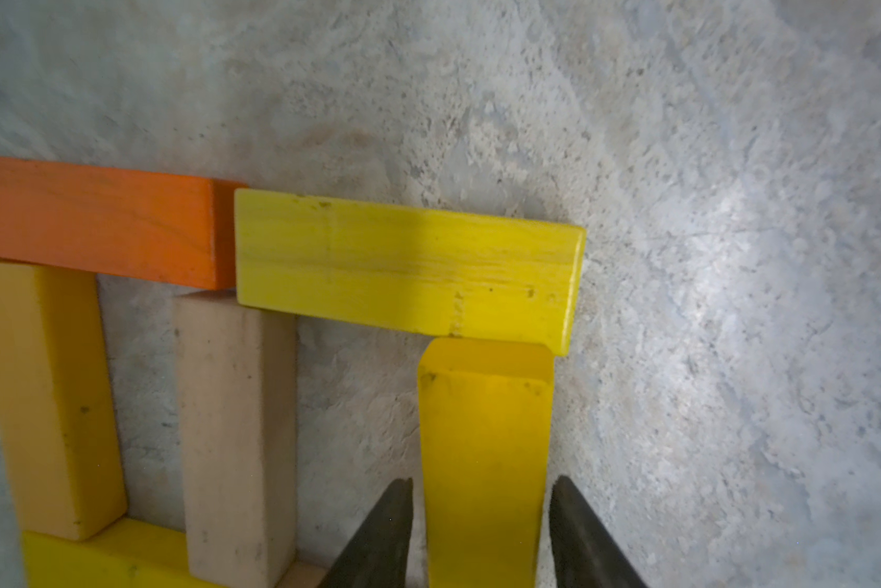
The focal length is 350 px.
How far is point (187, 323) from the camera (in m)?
0.093
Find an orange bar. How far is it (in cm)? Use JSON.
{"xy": [105, 227], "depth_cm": 9.4}
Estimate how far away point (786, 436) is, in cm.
9.2
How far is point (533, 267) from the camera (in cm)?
7.8
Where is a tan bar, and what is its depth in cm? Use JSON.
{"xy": [238, 433], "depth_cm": 9.8}
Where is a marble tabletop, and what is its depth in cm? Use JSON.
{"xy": [756, 287], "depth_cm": 8.7}
